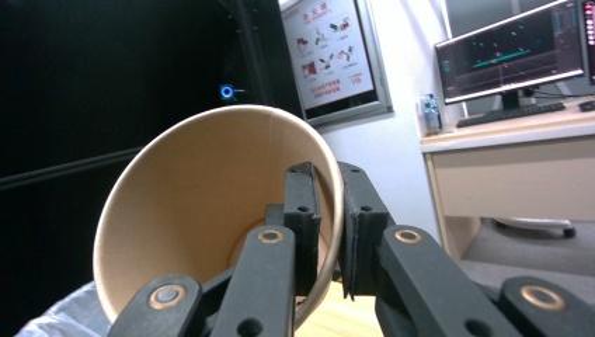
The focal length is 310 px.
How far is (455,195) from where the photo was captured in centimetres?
150.5

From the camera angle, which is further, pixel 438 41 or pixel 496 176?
pixel 438 41

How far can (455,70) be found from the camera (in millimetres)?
1667

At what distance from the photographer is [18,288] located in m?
1.074

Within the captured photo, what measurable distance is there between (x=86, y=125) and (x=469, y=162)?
1667mm

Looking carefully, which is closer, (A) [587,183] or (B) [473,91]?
(A) [587,183]

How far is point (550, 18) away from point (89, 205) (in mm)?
2126

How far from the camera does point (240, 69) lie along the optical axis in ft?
5.654

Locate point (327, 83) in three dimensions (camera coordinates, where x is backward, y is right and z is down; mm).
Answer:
(-1765, 178, -489)

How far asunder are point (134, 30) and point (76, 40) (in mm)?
237

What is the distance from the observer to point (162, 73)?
1.437m

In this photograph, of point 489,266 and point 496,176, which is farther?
point 489,266

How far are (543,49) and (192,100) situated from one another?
167.8 centimetres

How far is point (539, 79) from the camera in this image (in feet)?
4.714

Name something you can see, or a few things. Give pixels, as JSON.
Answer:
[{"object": "brown paper cup", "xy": [211, 211]}]

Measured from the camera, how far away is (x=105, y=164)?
4.144 ft

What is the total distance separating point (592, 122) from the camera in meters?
1.084

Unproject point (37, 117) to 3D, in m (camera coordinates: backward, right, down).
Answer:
(-1.115, -0.957, -0.188)
